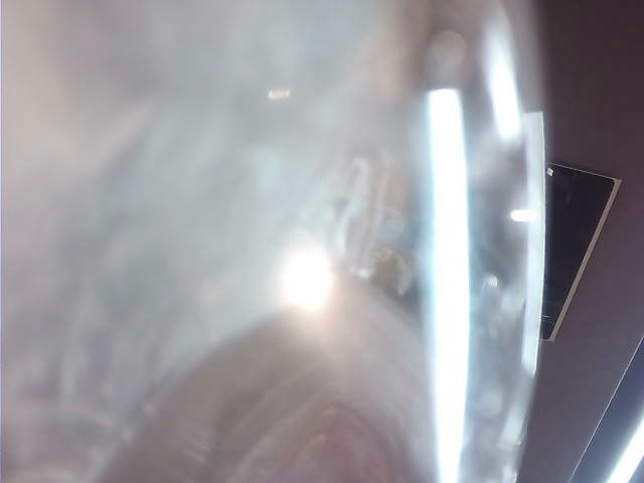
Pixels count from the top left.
The estimated depth of the spot at pixel <579, 412> from the camera is 546 millimeters.
The camera's distance to the spot at pixel <572, 108> comes out to 480 millimeters.
The distance from the spot at pixel <577, 326> to the spot at pixel <604, 301> is 41 millimeters.
The camera's distance to the spot at pixel <577, 326> comes out to 526 millimeters.
